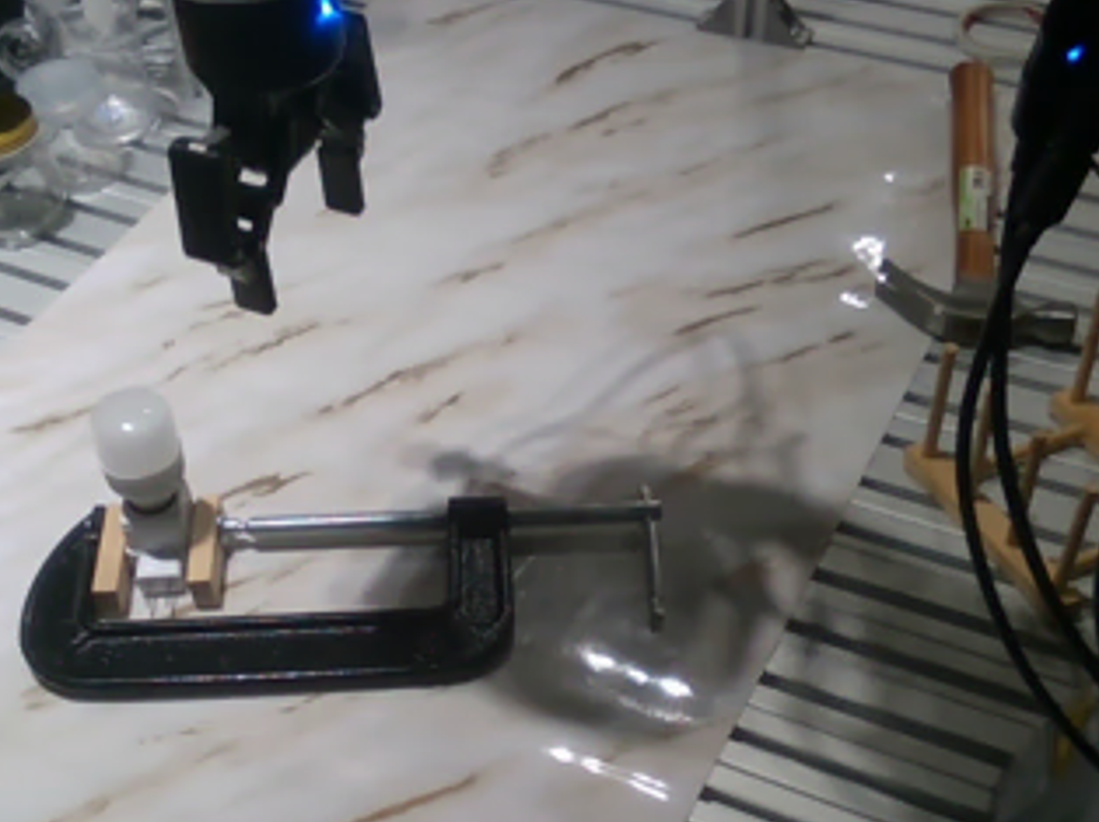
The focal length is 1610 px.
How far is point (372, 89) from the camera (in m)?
0.818
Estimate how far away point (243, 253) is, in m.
0.767
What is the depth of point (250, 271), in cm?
77.9
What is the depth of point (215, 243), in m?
0.752
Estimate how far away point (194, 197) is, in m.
0.733
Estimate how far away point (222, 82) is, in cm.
72.0
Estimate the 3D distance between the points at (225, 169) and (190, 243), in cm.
4.5
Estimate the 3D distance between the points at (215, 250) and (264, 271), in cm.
3.7
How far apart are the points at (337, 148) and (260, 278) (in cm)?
9.4
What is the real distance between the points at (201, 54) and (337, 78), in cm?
12.1
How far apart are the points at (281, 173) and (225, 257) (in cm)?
5.0
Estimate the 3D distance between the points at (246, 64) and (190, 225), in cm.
8.0
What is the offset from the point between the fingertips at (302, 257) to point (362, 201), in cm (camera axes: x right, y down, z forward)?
2.9, -3.3, 1.6
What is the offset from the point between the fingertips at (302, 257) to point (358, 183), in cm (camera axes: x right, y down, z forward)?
2.8, -4.0, 0.7
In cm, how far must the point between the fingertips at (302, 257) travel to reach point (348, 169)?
5.1
